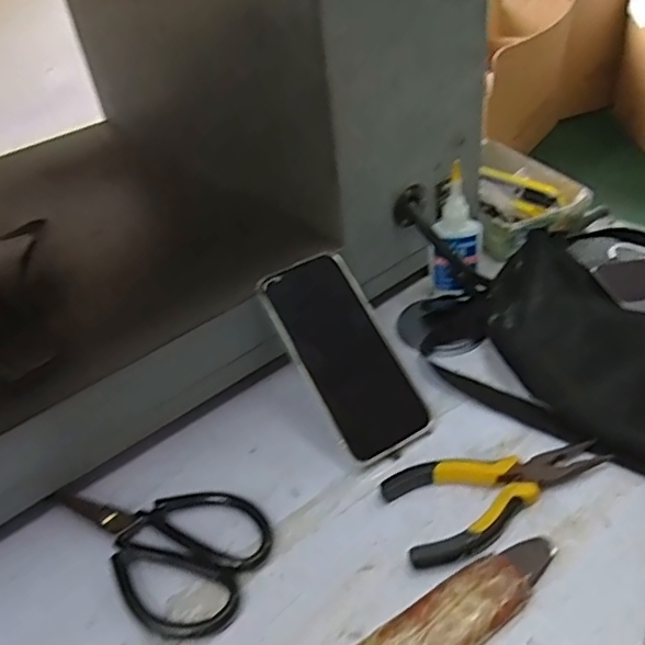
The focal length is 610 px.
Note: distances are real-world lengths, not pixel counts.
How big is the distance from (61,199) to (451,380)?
45.0cm

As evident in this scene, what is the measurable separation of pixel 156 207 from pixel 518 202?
38.1 centimetres

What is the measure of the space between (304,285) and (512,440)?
0.199m

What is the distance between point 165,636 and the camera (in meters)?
0.370

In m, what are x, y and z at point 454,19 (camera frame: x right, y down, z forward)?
(0.108, -0.248, 0.500)

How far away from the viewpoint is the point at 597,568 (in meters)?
0.374

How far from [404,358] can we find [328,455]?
0.405 feet

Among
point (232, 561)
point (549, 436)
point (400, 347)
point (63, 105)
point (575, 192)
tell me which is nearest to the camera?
point (232, 561)

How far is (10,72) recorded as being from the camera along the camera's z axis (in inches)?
32.27

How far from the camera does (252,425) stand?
495 mm

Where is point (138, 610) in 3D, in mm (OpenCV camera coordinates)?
(-114, 178, 379)

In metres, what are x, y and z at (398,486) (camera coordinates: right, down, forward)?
(0.053, 0.115, 0.429)

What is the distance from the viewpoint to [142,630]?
37.6 cm

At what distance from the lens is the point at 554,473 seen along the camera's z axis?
0.415 metres

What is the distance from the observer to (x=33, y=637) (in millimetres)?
381

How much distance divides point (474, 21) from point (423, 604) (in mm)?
451

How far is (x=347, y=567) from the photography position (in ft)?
1.297

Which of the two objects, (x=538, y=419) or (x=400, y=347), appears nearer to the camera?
(x=538, y=419)

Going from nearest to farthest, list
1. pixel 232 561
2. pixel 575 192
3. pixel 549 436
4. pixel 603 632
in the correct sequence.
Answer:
pixel 603 632
pixel 232 561
pixel 549 436
pixel 575 192

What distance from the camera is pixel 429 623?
346mm

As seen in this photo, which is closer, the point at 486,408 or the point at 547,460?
the point at 547,460

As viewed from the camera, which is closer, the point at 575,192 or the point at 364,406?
the point at 364,406

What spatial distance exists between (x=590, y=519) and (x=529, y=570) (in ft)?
0.215
